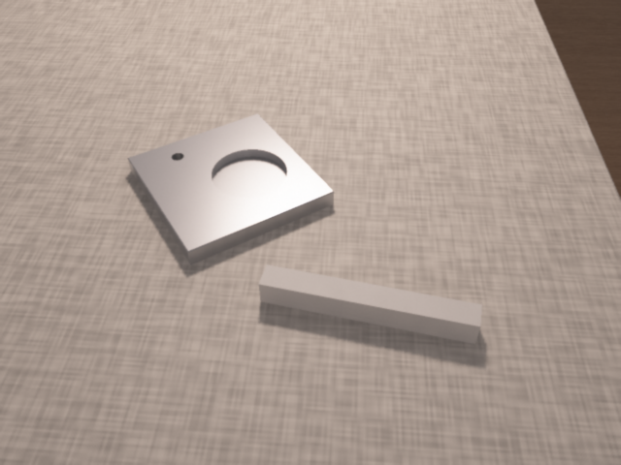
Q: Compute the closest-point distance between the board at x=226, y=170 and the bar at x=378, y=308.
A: 28 mm
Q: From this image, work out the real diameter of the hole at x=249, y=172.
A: 40 mm
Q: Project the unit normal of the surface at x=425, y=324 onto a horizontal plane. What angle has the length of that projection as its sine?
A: 90°
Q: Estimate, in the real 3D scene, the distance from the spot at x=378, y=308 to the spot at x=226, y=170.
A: 123 mm
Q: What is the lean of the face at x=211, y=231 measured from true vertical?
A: 90°
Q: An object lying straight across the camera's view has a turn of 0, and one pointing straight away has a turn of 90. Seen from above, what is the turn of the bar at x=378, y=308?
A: 14°
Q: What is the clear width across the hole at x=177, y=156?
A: 7 mm
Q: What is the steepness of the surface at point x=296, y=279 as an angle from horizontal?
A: 0°
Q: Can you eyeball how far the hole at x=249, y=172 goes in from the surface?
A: 5 mm
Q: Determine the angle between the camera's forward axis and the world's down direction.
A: 45°
